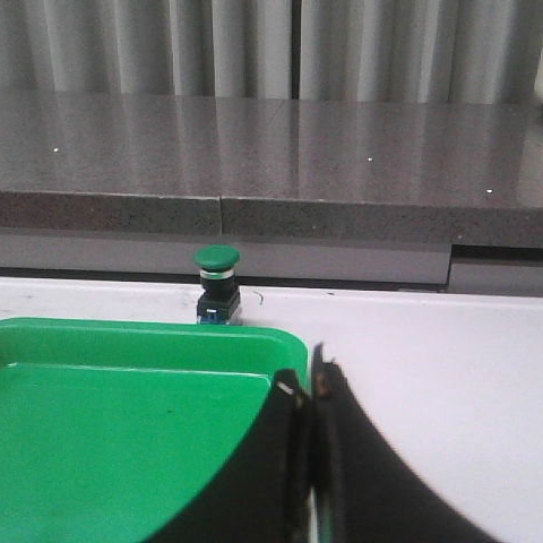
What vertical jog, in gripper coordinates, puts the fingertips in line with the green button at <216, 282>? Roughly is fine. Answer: down: 10 cm
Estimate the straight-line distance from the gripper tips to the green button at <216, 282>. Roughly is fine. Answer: about 34 cm
